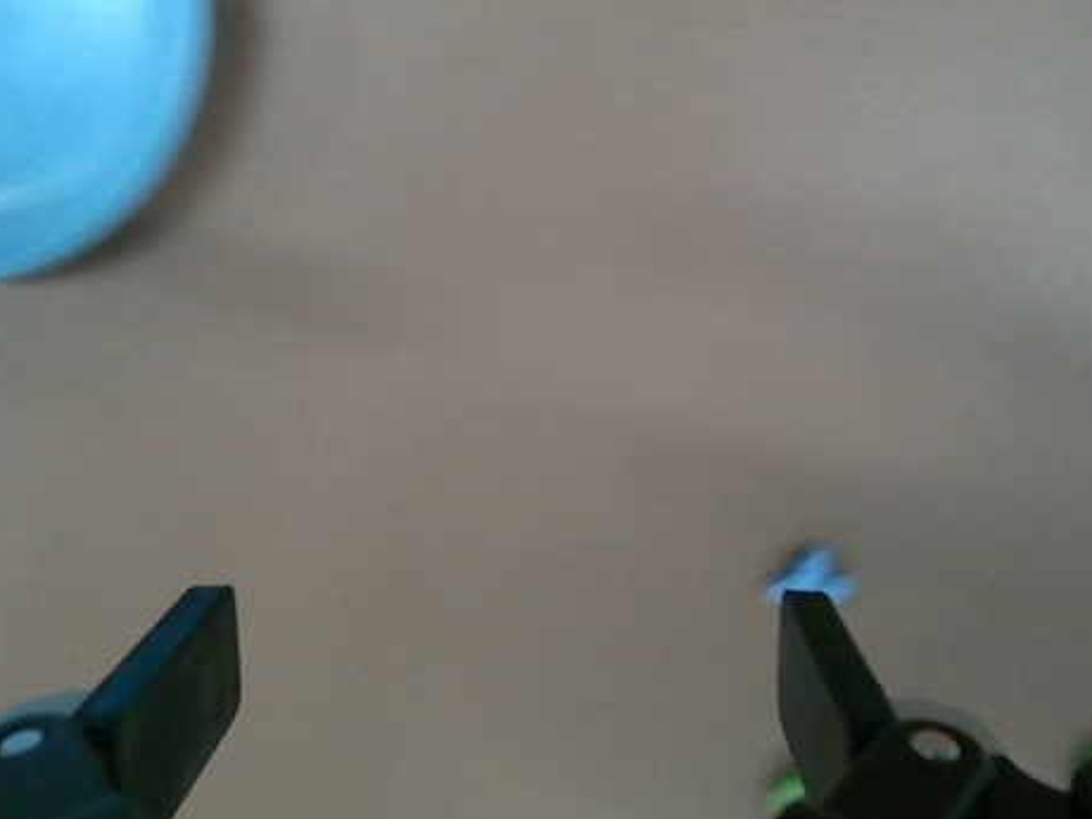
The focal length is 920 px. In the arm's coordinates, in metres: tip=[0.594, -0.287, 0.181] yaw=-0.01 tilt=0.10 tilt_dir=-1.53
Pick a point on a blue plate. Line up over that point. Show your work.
Blue plate: pixel (5, 13)
Where the gripper would land: (535, 371)
Error right in the image ≈ -0.179 m
Error up in the image ≈ 0.132 m
Image right, in the arm's axes = (cos(yaw), sin(yaw)) = (cos(-0.01), sin(-0.01)) = (1.000, -0.010)
Image up, in the arm's axes = (-sin(yaw), cos(yaw)) = (0.010, 1.000)
Move = error right * image right + error up * image up = -0.179 * (1.000, -0.010) + 0.132 * (0.010, 1.000) = (-0.178, 0.134) m
Target = tip + move = (0.594, -0.287) + (-0.178, 0.134) = (0.416, -0.153) m
Distance to move = sqrt((-0.178)^2 + 0.134^2) = 0.223 m
Lined up already (within 0.02 m)? 0.223 >= 0.02, so no
